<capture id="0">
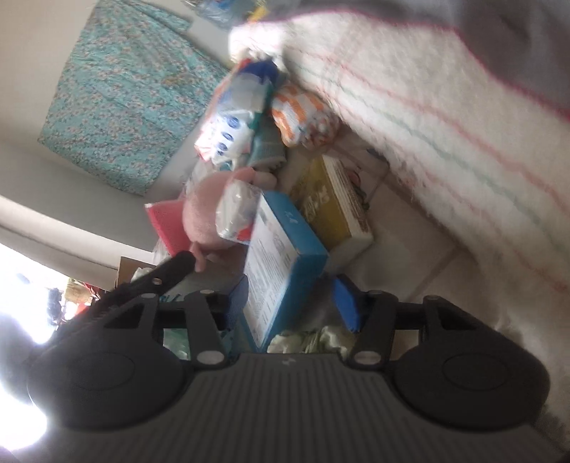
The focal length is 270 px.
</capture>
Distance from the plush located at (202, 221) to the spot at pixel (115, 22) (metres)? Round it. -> 1.91m.
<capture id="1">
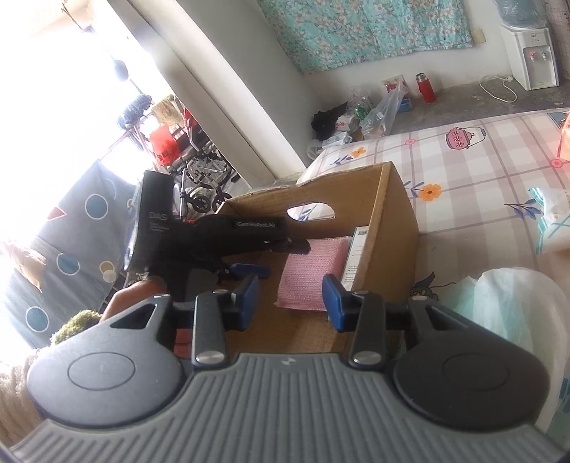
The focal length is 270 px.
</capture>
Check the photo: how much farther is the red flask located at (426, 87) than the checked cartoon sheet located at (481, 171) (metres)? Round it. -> 1.04m.
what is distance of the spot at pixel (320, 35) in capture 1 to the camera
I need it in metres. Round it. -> 1.44m.
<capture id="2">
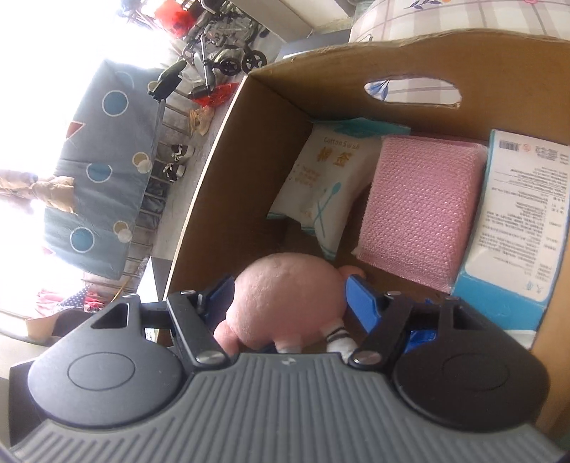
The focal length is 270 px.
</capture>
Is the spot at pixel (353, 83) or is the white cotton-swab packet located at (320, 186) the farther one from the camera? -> The white cotton-swab packet located at (320, 186).
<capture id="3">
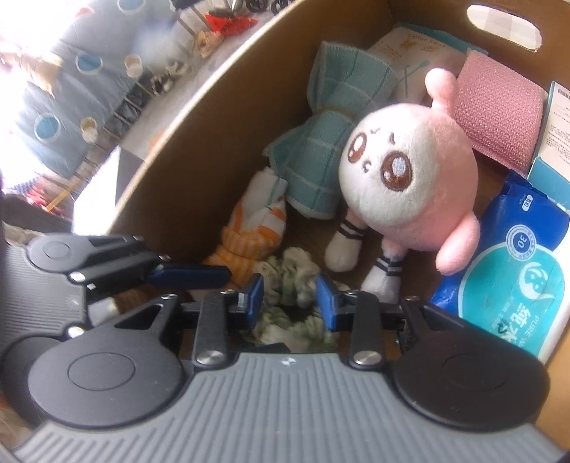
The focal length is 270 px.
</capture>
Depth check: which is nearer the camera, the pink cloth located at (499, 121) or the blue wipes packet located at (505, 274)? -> The blue wipes packet.
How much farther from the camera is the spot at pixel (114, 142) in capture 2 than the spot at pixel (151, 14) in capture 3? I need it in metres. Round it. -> 0.52m.
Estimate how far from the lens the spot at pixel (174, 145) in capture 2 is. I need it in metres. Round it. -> 2.29m.
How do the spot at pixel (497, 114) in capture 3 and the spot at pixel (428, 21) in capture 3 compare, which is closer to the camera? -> The spot at pixel (497, 114) in capture 3.
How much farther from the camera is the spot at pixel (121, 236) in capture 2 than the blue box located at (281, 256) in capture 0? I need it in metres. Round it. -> 2.12m.
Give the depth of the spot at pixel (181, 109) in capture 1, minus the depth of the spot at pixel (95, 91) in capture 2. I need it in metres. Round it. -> 0.58m.
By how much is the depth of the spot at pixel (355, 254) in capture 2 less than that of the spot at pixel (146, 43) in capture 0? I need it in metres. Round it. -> 1.07m.
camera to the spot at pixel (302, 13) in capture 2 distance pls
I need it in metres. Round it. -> 1.16m.
